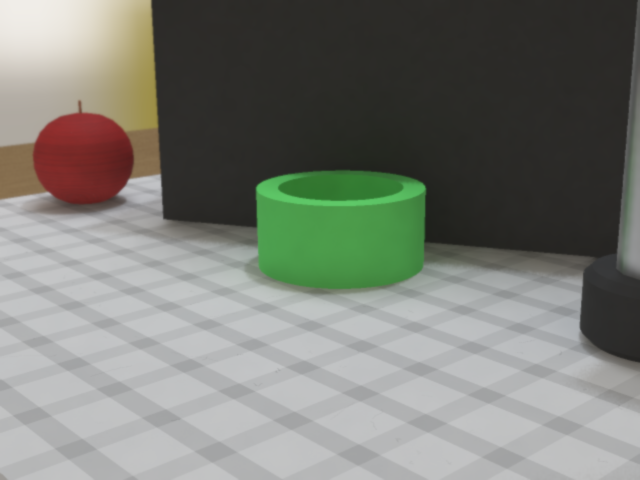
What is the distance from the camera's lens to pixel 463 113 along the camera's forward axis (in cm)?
56.7

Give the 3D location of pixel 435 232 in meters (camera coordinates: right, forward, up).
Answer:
(0.075, 0.593, 0.005)

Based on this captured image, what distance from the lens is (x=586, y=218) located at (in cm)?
55.7

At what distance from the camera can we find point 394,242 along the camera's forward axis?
1.691 feet

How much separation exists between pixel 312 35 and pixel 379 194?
4.42 inches

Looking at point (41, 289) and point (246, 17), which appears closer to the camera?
point (41, 289)

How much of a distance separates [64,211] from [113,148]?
0.06m

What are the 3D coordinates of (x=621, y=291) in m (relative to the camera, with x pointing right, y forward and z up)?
(0.134, 0.404, -0.023)

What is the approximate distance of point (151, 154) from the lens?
4.79m

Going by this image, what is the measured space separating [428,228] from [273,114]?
129 mm

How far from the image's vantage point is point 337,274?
511 millimetres

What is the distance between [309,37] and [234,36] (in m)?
0.05

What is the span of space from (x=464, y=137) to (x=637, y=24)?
18.2 centimetres

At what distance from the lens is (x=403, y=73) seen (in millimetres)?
574

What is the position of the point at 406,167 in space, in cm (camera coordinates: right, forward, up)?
(5.6, 58.9, 4.7)

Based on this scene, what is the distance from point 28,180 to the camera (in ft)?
13.63

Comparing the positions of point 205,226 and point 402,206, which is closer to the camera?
point 402,206

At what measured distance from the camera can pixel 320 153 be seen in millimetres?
607

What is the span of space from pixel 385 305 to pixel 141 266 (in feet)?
0.54

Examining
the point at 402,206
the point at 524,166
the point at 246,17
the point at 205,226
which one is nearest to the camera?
the point at 402,206

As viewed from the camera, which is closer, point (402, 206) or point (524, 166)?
point (402, 206)

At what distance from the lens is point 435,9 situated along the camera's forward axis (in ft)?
1.83

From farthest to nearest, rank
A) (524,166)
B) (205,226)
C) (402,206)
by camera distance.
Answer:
1. (205,226)
2. (524,166)
3. (402,206)
